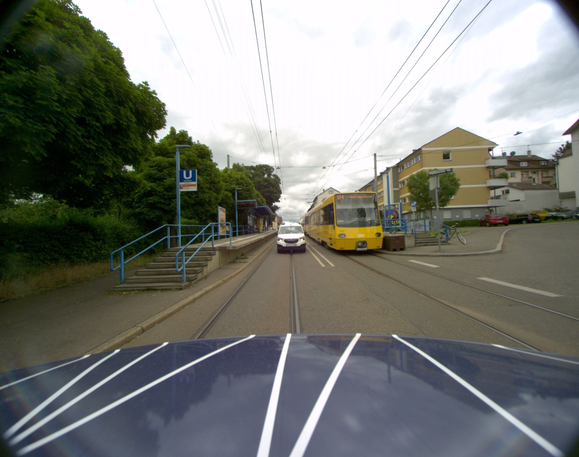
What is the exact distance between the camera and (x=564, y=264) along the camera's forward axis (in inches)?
267

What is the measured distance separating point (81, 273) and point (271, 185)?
1468 inches

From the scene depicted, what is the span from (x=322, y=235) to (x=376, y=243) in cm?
423

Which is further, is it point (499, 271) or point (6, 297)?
point (499, 271)

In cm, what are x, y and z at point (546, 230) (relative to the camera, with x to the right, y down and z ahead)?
(1892, 19, 1514)

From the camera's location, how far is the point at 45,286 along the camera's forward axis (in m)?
5.86

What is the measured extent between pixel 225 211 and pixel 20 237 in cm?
1165

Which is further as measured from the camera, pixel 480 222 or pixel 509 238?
pixel 480 222

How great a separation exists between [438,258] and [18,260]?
1402 cm

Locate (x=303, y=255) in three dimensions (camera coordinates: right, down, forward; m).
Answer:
(0.81, 1.59, 11.76)

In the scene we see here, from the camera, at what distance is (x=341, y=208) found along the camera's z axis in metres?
11.1

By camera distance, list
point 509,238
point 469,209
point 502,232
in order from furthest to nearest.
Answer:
point 469,209, point 502,232, point 509,238

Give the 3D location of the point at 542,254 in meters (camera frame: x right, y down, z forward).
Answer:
(10.19, 1.07, 8.26)

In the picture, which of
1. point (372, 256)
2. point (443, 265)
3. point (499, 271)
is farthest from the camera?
point (372, 256)

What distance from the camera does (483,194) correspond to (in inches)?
1128

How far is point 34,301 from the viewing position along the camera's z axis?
5.04m

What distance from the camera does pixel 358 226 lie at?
10546 mm

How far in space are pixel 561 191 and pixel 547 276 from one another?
53.9 m

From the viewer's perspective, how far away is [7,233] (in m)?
5.83

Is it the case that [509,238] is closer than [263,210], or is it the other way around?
[509,238]

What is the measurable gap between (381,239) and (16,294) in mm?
12821

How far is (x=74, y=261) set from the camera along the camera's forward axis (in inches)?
289

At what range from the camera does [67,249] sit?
7042 mm
